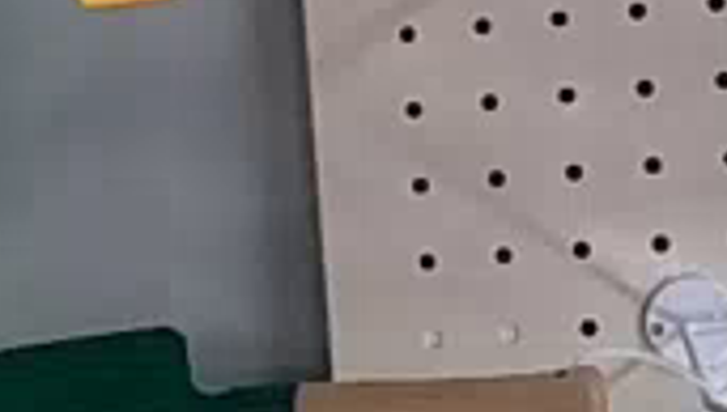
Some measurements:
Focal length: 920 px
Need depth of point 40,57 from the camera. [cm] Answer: 41.0 centimeters.
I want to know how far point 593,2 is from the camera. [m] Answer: 0.337 meters from the camera.
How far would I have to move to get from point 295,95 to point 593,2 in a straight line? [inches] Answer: 5.1 inches or so.
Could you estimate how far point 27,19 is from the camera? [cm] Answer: Estimated at 41.0 centimeters.
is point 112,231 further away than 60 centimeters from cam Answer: No
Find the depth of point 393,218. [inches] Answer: 14.0 inches from the camera.
